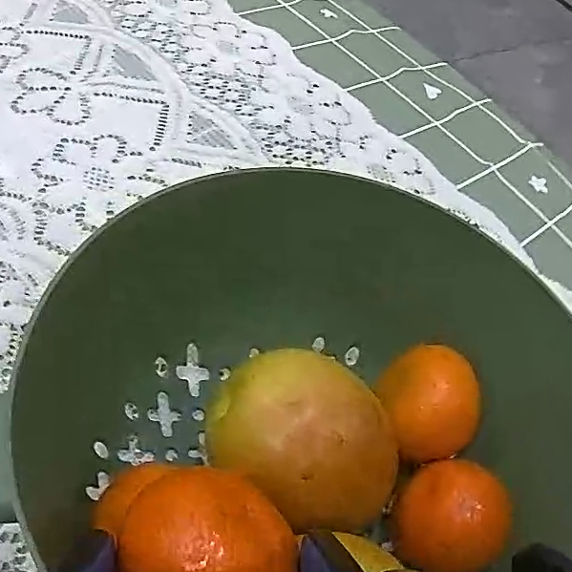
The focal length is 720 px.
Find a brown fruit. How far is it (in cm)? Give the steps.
Pixel: (294, 423)
Edge pixels: (230, 376), (386, 501)
Size in the image = √((386 - 230)² + (501 - 376)²) = 200 px
Physical size ≈ 6.5 cm
Depth = focal length × physical size / size in the image = 720 × 6.5 / 200 = 23.4 cm
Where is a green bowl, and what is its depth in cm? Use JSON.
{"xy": [230, 264], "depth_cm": 25.3}
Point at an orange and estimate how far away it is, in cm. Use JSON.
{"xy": [203, 548], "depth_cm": 13.7}
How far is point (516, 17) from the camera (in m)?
1.521
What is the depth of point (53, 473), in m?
0.194
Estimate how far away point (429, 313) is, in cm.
26.7
